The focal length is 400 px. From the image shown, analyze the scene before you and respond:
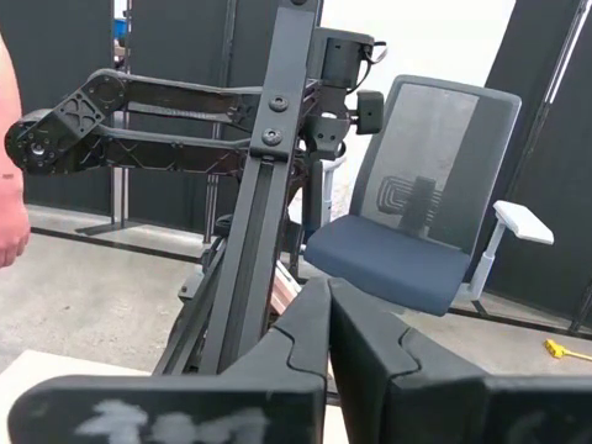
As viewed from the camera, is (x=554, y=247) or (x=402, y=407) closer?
(x=402, y=407)

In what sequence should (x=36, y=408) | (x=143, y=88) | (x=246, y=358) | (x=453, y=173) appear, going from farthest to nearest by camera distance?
(x=453, y=173)
(x=143, y=88)
(x=246, y=358)
(x=36, y=408)

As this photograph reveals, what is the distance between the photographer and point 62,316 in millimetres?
1648

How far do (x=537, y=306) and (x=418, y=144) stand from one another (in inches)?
52.41

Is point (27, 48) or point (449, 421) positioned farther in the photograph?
point (27, 48)

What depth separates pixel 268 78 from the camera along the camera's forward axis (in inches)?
7.66

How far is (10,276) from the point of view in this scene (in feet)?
6.035

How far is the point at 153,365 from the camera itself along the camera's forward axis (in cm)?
148.4

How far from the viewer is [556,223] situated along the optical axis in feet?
6.689

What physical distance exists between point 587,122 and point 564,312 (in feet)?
3.195

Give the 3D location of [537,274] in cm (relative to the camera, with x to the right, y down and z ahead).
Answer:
(127.6, 27.8, 212.4)

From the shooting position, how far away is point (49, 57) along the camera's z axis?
2150mm

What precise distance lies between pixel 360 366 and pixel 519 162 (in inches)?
87.90

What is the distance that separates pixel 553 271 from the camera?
2.097 metres

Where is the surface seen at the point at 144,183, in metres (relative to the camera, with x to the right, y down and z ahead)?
(-0.920, -0.236, 2.397)

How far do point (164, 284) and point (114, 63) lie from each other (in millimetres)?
1232

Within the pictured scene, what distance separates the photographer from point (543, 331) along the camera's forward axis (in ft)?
6.687
